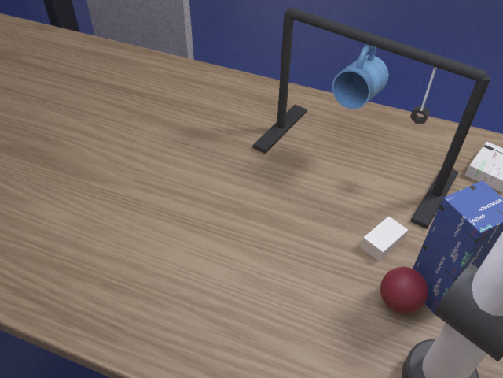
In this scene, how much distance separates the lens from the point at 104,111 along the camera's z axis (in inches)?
41.54

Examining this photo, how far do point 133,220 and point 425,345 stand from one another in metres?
0.496

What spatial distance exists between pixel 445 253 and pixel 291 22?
44.9cm

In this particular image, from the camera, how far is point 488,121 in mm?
2457

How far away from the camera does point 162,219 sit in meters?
0.853

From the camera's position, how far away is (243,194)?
0.895 meters

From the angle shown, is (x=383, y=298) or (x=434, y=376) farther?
(x=383, y=298)

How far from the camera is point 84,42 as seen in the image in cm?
124.3

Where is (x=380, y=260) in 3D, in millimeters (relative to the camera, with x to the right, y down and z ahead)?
(205, 114, 796)

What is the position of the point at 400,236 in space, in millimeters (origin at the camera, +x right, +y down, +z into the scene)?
(240, 76, 801)

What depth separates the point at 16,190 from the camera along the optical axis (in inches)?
35.23

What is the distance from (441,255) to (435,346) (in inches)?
5.09

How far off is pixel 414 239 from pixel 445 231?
18.3 cm

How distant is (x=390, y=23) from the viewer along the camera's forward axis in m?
3.122

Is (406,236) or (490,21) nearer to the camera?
(406,236)

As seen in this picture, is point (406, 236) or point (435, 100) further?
point (435, 100)

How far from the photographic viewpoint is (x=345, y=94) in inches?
33.51

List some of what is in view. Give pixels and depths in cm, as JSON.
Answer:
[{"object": "nut", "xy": [416, 117], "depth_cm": 82.6}, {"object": "box", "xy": [459, 238], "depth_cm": 63.0}]
